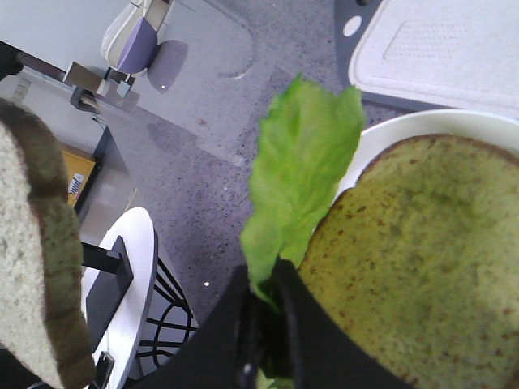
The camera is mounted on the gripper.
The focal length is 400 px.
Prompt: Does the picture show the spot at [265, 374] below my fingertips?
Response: yes

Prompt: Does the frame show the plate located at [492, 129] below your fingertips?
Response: no

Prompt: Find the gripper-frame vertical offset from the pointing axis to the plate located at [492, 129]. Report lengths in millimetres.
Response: 37 up

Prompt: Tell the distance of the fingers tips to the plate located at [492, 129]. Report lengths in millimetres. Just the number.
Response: 107

